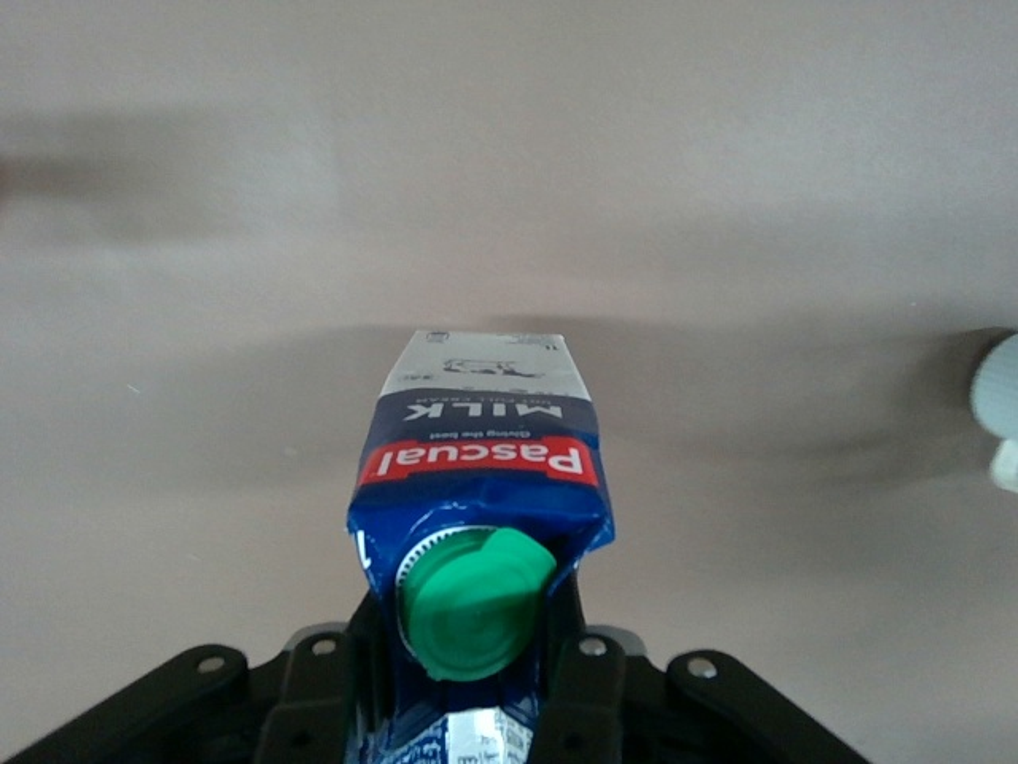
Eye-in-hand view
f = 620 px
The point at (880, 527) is zero millimetres above the table.
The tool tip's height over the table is two hundred fifty-six millimetres.
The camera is three hundred ninety-seven millimetres above the table.
